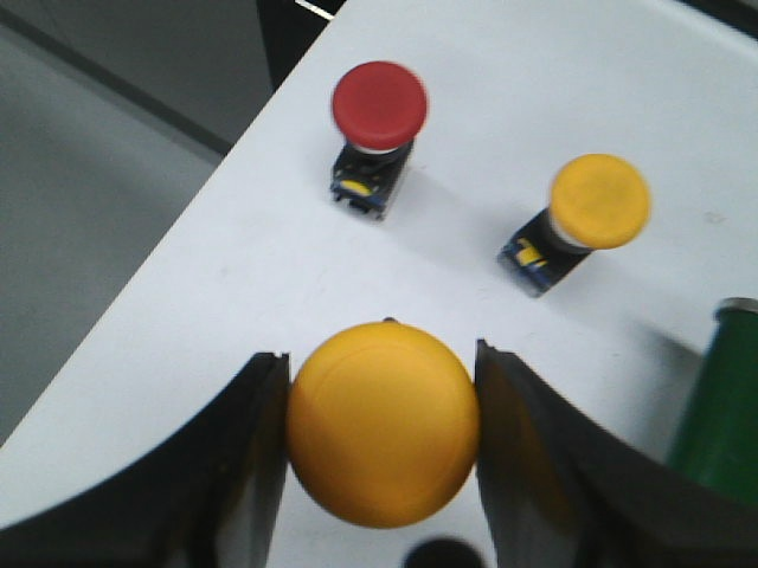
(1) What width must the gripper clear to close on the red button? Tell me briefly.
Solution: Roughly 3.7 centimetres.
(2) What depth does the camera see the red button at? Answer in a sentence.
Solution: That's 22.8 centimetres.
